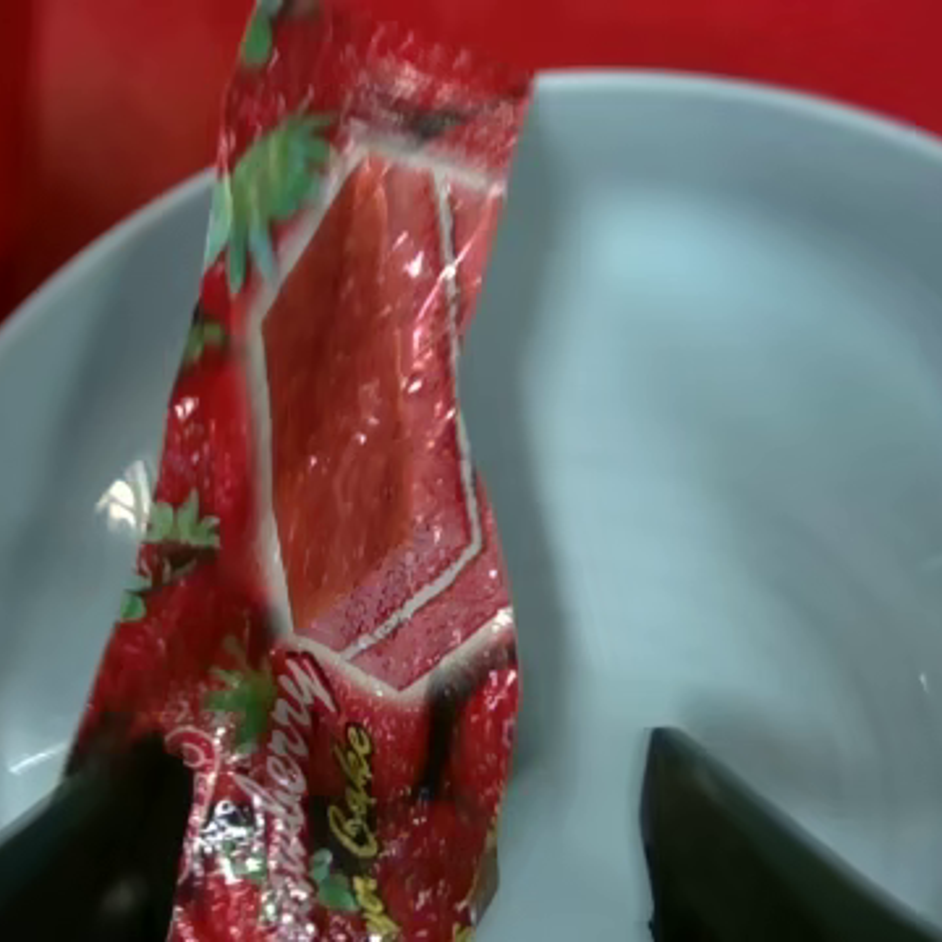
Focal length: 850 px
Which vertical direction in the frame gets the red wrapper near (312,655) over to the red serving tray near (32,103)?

Up

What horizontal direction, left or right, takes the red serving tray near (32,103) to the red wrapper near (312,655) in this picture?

Right

